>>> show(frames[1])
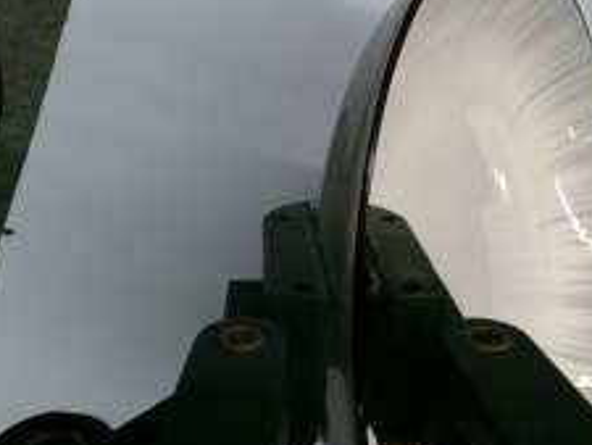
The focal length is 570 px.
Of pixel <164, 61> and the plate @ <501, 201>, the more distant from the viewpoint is pixel <164, 61>.
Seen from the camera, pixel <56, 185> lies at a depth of 7.8 inches.
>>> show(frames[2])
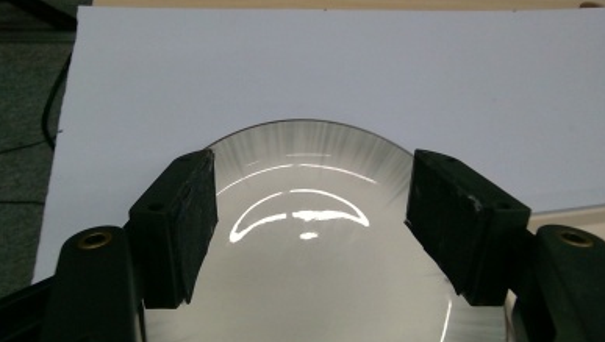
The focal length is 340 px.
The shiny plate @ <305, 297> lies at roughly 7.0 inches from the camera.
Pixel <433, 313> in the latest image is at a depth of 7.2 inches.
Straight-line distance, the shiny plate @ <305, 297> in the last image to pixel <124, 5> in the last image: 10.8 inches.
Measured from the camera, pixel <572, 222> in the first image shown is 7.8 inches away.
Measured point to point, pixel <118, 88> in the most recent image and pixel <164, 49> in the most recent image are 1.8 inches apart.
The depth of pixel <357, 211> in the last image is 8.0 inches.
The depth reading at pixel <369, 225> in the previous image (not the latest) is 4.0 inches.
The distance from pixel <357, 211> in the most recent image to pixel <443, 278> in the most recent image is 2.3 inches.
